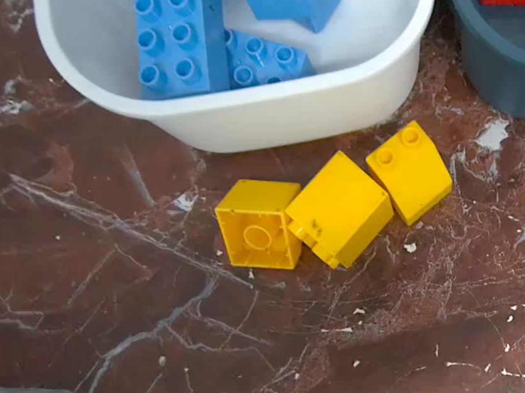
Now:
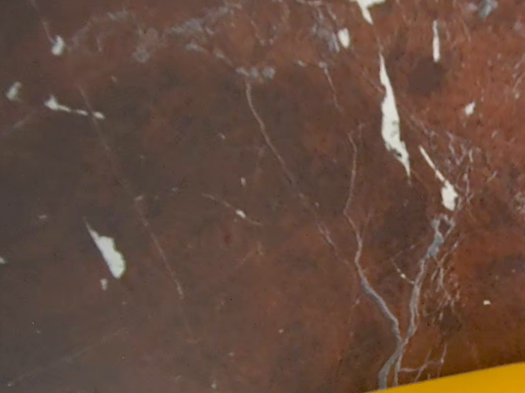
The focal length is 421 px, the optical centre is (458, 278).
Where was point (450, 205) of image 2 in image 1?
out of view
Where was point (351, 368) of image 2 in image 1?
out of view
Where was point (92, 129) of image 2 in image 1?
[522, 382]
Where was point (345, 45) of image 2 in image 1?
out of view
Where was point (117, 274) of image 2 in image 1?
out of view
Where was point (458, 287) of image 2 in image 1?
out of view
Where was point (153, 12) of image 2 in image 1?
out of view
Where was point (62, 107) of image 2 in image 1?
[509, 373]
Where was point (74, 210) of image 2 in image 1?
out of view
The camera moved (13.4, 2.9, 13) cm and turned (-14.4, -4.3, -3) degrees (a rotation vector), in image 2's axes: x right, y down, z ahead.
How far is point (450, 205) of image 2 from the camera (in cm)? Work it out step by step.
Same point in image 1: out of view, so can't triangulate
Depth ~ 9.7 cm
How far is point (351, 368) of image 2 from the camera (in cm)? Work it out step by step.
Same point in image 1: out of view, so can't triangulate
Depth ~ 10.1 cm
